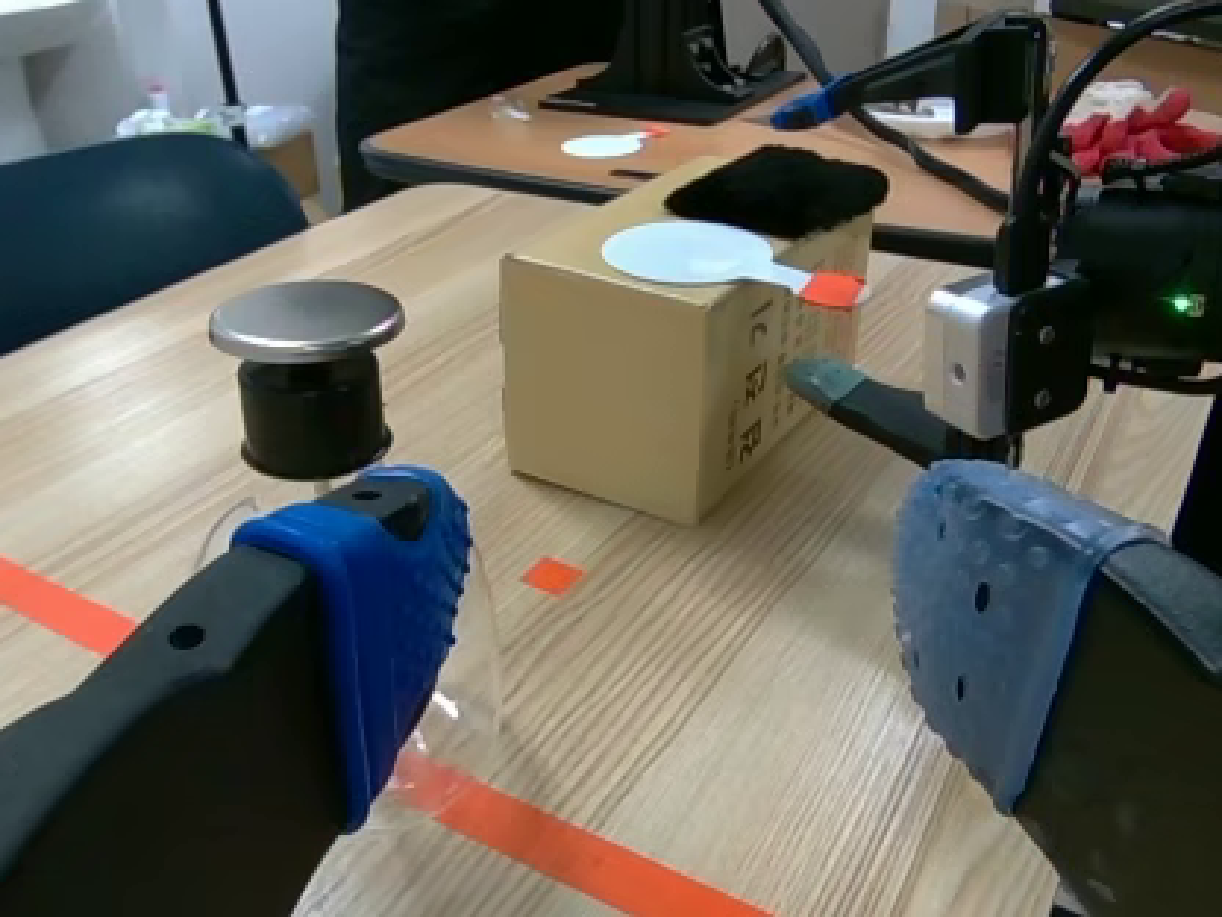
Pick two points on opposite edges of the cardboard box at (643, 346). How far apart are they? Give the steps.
Actual span ≈ 13.4 cm
Edges: (544, 238), (753, 465)
Span in pixels = sqrt((753 - 544)^2 + (465 - 238)^2) = 309 px
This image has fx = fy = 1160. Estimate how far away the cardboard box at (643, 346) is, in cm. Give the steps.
Distance = focal length * actual span / span in pixels = 1160 * 13.4 / 309 = 50.3 cm
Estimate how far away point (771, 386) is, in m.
0.514
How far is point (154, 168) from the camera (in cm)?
79.1
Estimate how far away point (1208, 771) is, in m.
0.090
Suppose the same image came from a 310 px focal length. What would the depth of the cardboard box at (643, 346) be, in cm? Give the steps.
Distance = focal length * actual span / span in pixels = 310 * 13.4 / 309 = 13.4 cm
